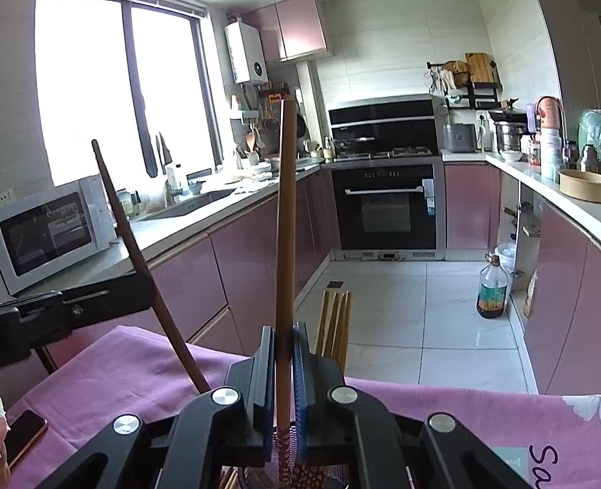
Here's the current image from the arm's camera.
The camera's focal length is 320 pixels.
Prompt: whether the spot at (489, 268) is farther from the viewer than the spot at (421, 77)
True or false?
Response: false

Prompt: Could you estimate how much farther the spot at (415, 78) is from the camera than the spot at (523, 184)?
Response: 1.1 metres

Prompt: Determine whether the spot at (376, 376) is located at a distance greater than 2 metres from the camera. True or false?
Response: false

Prompt: Tell me how far into the scene the spot at (155, 1) sits, measured from the camera.
Response: 1.5 metres

Prompt: 0.67 metres — is the spot at (512, 192) closer than that to the camera? True or false?
Response: false

Prompt: Length of the straight line joining the spot at (421, 77) and the spot at (523, 184)?
Response: 1.5 metres

